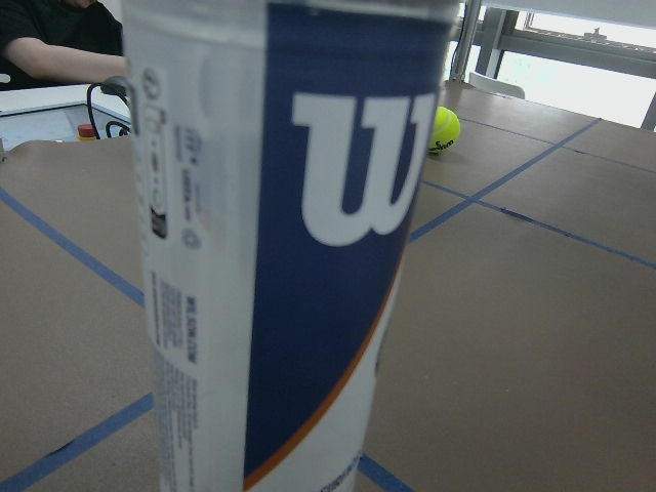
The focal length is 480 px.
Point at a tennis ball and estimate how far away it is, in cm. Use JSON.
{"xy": [445, 135], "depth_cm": 69.8}
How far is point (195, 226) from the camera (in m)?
0.099
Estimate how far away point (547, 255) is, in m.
0.472
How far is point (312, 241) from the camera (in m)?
0.100
